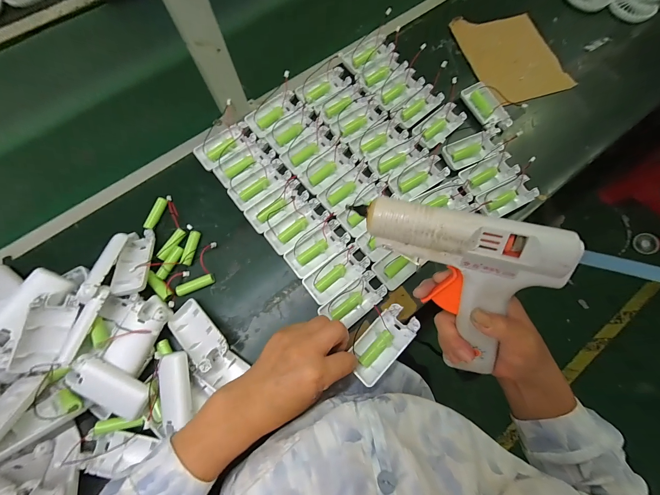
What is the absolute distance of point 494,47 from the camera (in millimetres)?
506

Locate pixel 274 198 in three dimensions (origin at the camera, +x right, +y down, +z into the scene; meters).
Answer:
(-0.084, -0.074, 0.420)

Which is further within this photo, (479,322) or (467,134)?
(467,134)

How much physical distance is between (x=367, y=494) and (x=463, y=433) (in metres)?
0.112

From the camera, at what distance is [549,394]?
11.05 inches

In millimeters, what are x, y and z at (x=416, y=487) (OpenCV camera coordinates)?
(62, 171, 199)

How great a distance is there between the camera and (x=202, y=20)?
1.032 ft

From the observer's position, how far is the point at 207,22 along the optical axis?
1.049ft

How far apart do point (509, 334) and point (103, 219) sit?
1.775 feet

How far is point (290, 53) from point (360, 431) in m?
0.603

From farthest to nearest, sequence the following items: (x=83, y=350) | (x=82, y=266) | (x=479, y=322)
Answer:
(x=82, y=266) > (x=83, y=350) > (x=479, y=322)

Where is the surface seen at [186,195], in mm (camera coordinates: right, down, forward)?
(-223, -81, 433)

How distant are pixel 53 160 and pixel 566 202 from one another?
5.414ft

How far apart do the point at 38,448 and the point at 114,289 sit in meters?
0.186

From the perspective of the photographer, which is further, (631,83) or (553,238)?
(631,83)

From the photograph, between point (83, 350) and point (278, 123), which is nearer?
point (83, 350)

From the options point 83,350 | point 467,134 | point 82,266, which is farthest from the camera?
point 467,134

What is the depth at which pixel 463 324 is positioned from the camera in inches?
11.10

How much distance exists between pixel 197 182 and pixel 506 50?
0.584m

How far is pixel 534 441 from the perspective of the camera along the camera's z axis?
302 millimetres

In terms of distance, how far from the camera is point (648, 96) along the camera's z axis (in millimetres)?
449

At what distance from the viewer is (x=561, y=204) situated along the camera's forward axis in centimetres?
122.4

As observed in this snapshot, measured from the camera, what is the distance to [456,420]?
25.9 cm
